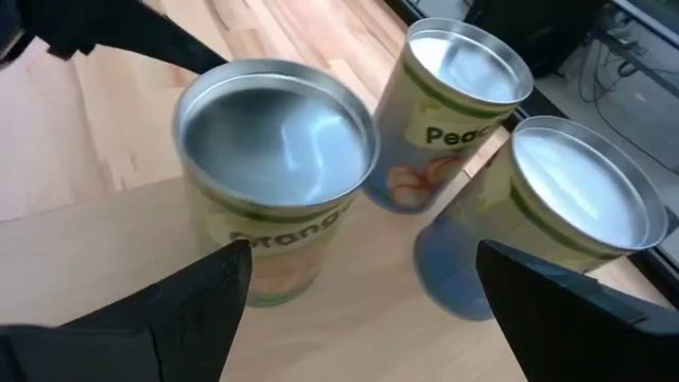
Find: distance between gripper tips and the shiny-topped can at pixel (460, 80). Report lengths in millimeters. 98
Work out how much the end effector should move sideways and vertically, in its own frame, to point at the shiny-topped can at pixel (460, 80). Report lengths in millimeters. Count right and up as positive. (46, 49)
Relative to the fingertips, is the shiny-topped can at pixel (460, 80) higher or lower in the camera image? higher
